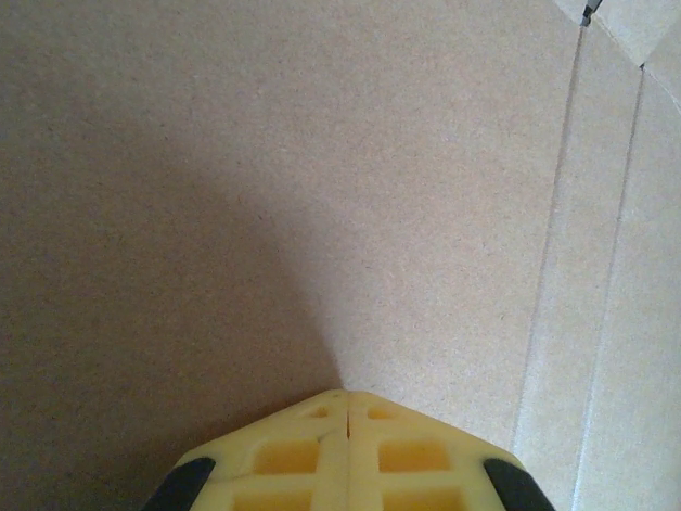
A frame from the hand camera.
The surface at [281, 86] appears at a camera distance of 7.9 cm.
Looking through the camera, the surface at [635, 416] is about 19.0 cm away.
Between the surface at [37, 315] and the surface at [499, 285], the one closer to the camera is the surface at [37, 315].
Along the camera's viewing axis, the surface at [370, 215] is 9.4 cm out.
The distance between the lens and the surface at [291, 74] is 8.0 cm.
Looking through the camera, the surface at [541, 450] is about 14.5 cm away.
